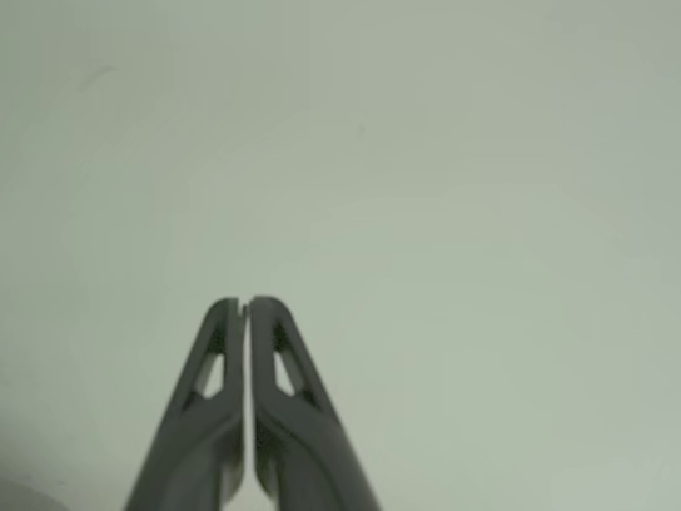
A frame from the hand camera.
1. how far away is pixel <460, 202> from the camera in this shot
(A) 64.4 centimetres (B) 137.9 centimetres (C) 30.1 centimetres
(A) 64.4 centimetres
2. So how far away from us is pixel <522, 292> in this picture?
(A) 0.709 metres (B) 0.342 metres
(A) 0.709 metres
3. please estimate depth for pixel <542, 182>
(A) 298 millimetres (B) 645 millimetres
(B) 645 millimetres
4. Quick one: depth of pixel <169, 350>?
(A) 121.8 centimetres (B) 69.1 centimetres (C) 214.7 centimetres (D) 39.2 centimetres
(B) 69.1 centimetres
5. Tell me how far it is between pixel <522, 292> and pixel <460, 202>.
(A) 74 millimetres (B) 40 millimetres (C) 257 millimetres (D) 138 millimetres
(D) 138 millimetres
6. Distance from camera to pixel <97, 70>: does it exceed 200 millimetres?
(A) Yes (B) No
(A) Yes
